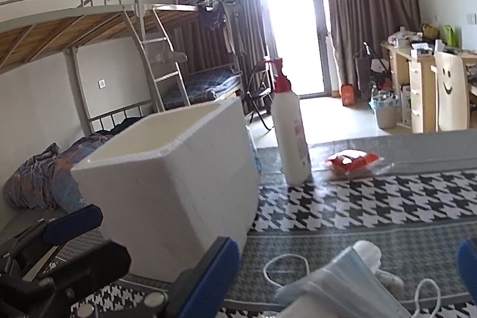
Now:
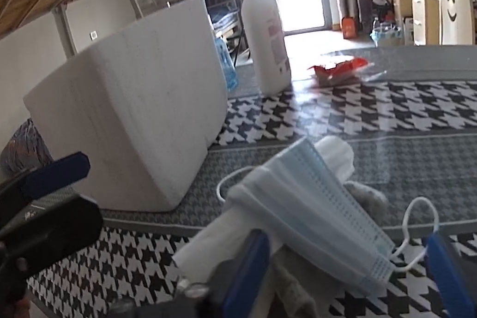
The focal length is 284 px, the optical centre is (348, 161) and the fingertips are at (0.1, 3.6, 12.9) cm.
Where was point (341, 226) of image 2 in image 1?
[378, 305]
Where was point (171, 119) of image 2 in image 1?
[221, 214]
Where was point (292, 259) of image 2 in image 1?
out of view
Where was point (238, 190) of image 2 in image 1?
[310, 285]
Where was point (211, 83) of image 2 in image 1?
[250, 180]
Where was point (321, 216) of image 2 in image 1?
[366, 300]
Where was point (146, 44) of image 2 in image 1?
[205, 153]
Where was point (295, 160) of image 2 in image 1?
[346, 264]
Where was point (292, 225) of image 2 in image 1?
[348, 307]
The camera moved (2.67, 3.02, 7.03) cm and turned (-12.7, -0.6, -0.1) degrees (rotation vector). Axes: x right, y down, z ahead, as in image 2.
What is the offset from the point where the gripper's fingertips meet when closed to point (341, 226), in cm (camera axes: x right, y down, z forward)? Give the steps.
Same point in image 1: (378, 305)
Lens distortion: too large to triangulate
Estimated depth: about 13.2 cm
Right of the camera = (x - centre x) * depth / focal length = (341 - 348) * 13.2 / 284 = -0.3 cm
Down from the camera = (y - centre y) * depth / focal length = (226 - 161) * 13.2 / 284 = 3.0 cm
From the fingertips = (right, down, depth) - fingertips = (-0.3, 3.0, 13.2) - (0.1, 3.6, 12.9) = (-0.4, -0.6, 0.3) cm
Is that point where the fingertips would close? yes
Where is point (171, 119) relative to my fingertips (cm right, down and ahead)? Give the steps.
Same point in image 1: (221, 214)
Lens distortion: too large to triangulate
Estimated depth: about 21.3 cm
Right of the camera: about -15.6 cm
Down from the camera: about -3.7 cm
From the fingertips = (right, down, depth) - fingertips = (-15.6, -3.7, 21.3) - (0.1, 3.6, 12.9) = (-15.7, -7.3, 8.4) cm
Is that point where the fingertips would close? no
